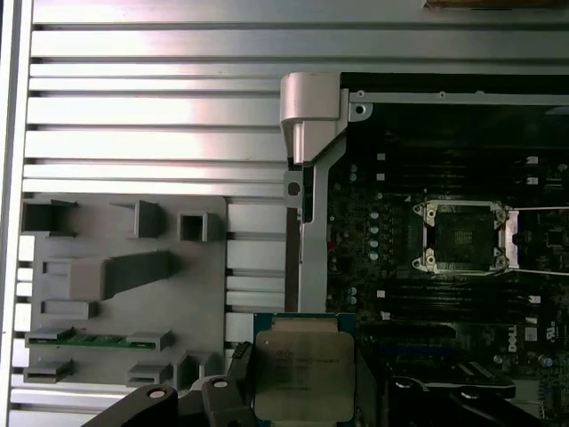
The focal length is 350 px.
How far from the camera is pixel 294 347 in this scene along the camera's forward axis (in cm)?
15.1

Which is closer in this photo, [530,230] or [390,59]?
[530,230]

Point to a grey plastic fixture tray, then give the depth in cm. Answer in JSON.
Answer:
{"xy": [116, 285], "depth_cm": 26.4}

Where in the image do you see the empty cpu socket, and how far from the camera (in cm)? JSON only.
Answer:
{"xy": [462, 236], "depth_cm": 35.5}

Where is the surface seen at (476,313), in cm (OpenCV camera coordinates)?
(19.3, 9.6, 35.0)

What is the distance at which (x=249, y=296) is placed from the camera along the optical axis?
0.39 meters

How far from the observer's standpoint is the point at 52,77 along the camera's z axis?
0.41 meters

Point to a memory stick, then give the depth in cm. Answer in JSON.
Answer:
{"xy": [89, 339], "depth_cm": 37.0}

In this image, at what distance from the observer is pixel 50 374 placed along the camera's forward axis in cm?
36.5

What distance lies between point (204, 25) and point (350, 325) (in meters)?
0.38

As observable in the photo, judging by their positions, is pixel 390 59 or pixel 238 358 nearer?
pixel 238 358

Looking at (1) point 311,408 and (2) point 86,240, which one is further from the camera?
(2) point 86,240

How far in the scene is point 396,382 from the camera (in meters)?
0.11

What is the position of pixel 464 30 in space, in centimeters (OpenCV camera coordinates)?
(20.0, -20.8, 38.5)

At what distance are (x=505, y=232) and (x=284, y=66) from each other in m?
0.29

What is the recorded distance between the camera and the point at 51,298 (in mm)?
386

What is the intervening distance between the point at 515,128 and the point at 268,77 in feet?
0.81

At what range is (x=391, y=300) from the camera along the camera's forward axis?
355 millimetres

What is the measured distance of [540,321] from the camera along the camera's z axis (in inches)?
13.77

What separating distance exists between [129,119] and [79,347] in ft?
0.85
